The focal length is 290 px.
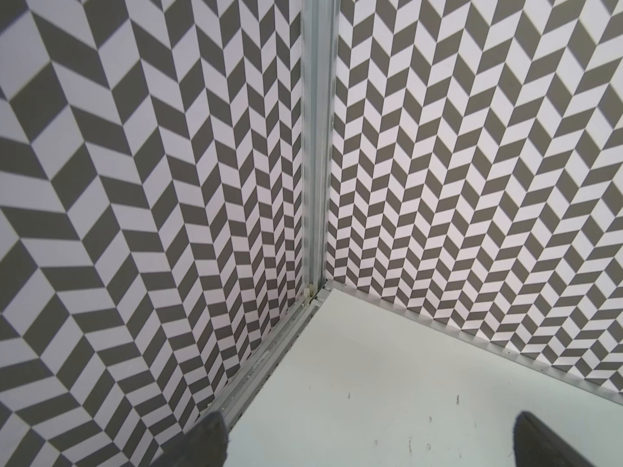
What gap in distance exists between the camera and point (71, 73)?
0.205m

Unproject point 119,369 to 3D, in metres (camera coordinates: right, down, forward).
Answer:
(-0.167, 0.115, 0.283)

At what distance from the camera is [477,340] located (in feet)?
1.448

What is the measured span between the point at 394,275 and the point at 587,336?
0.298 m

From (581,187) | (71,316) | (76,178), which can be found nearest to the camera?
(76,178)

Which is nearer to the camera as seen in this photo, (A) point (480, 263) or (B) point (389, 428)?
(B) point (389, 428)

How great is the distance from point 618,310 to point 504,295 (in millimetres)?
142

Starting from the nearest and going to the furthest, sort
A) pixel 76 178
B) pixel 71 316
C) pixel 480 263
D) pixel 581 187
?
1. pixel 76 178
2. pixel 71 316
3. pixel 581 187
4. pixel 480 263

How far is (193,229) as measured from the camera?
12.31 inches

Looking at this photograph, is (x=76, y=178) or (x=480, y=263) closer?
(x=76, y=178)

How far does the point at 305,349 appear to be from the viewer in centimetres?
41.3

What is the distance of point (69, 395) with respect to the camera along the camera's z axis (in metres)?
0.252

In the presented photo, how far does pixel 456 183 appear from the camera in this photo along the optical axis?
36.7cm

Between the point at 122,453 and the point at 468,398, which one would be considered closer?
the point at 122,453

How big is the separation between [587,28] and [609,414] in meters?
0.453

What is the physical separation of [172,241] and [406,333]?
342 millimetres

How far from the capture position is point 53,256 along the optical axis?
0.725ft

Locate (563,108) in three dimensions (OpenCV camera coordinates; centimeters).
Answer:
(26.7, -12.6, 27.6)

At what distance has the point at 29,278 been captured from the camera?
0.214m

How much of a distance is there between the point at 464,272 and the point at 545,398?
0.654 ft

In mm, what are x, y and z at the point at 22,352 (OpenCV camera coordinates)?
(-184, 74, 221)

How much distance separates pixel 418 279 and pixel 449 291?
5.4 cm

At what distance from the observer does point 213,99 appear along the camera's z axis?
29.2cm
